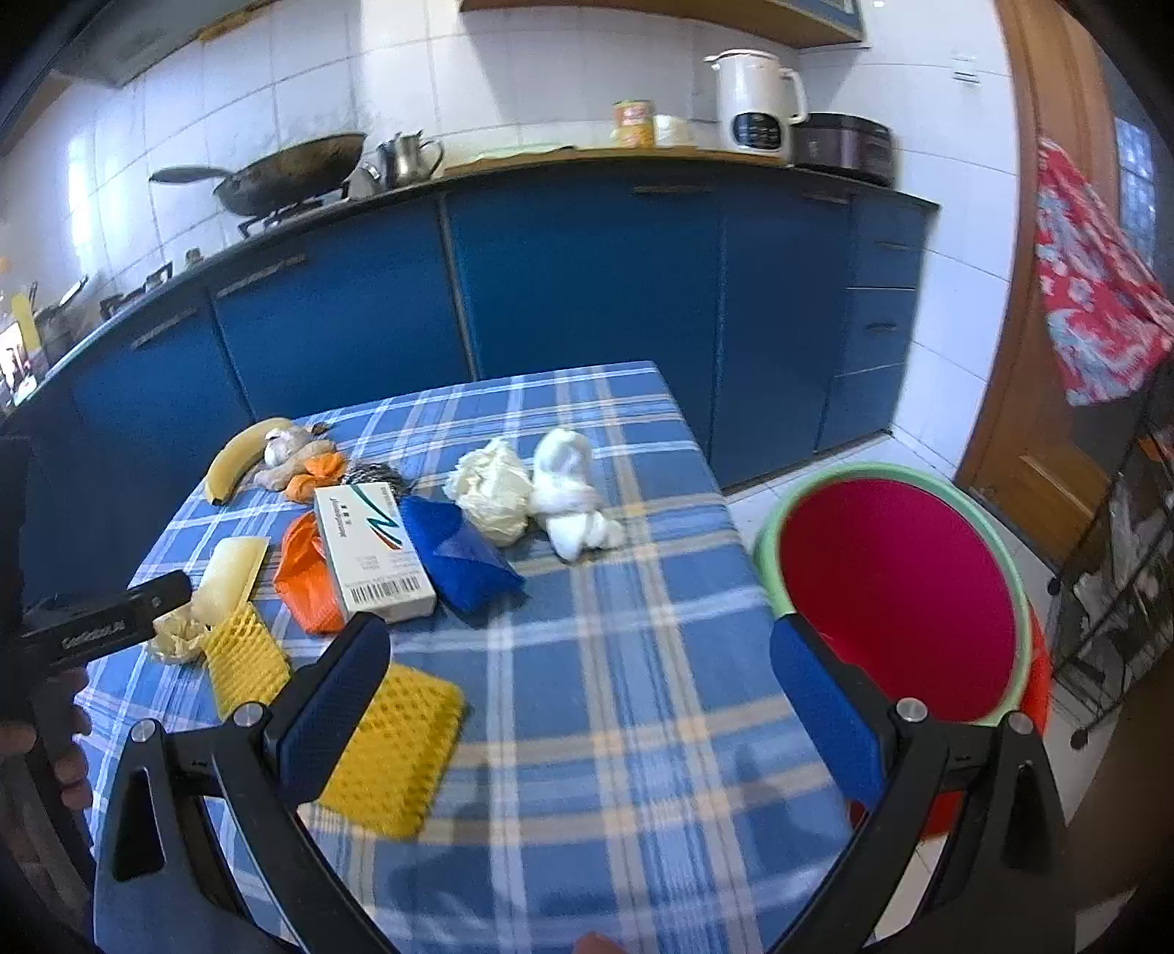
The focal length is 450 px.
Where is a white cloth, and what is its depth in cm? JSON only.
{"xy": [564, 498], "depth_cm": 26.2}
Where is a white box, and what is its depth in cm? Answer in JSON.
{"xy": [373, 561], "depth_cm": 22.0}
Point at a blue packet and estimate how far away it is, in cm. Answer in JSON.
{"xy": [467, 568], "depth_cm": 22.6}
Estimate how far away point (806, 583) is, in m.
0.40
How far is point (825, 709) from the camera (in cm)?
7.5
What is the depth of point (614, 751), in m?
0.17
